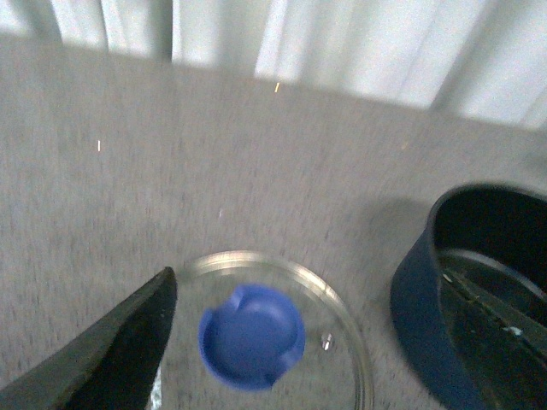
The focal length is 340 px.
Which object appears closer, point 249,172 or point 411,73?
point 249,172

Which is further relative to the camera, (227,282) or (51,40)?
(51,40)

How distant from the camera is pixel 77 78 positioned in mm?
456

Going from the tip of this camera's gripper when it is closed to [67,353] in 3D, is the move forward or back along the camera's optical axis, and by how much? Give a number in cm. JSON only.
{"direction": "back", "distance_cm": 3.5}

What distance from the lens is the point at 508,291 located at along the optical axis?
297mm

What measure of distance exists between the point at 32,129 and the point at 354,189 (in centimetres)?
35.7

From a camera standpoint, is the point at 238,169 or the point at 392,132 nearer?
the point at 238,169

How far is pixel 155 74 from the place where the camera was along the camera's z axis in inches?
19.21

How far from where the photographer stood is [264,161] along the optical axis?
0.380 m

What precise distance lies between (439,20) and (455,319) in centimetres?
47.5

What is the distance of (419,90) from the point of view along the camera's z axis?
0.510 m

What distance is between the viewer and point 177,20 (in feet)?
1.524

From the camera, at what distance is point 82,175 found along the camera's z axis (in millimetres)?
329

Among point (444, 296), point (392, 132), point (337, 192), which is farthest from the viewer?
point (392, 132)

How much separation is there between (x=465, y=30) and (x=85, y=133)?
0.489 m

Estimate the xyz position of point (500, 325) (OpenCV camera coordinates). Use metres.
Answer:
(0.051, 0.026, 0.075)

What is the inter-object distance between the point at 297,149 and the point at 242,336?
26.2 cm

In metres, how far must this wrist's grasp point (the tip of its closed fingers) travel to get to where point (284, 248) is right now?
0.197

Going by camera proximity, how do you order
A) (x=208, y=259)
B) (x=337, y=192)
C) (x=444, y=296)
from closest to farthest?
(x=444, y=296) < (x=208, y=259) < (x=337, y=192)

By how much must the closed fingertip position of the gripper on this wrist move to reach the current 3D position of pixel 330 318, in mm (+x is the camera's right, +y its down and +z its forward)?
(34, 59, 153)

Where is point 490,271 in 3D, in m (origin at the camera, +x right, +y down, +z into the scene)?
(0.199, 0.056, 0.309)

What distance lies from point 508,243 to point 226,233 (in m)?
0.247

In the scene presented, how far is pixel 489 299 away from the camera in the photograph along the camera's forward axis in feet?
0.273

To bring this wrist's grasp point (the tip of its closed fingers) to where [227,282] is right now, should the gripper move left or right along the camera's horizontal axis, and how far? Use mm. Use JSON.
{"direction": "left", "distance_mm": 44}

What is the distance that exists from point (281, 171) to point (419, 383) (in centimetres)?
23.3

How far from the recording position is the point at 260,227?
12.28 inches

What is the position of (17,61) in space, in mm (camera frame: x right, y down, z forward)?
(-349, -203, 463)
